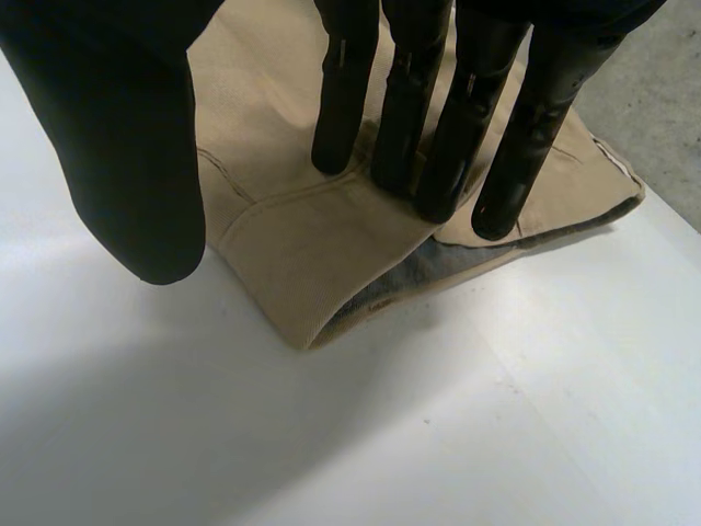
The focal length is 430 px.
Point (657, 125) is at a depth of 56.5 cm.
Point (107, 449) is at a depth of 14.5 cm.
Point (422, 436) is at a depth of 18.0 cm.
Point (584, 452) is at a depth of 20.7 cm.
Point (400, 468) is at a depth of 17.0 cm.
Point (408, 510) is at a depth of 16.2 cm.
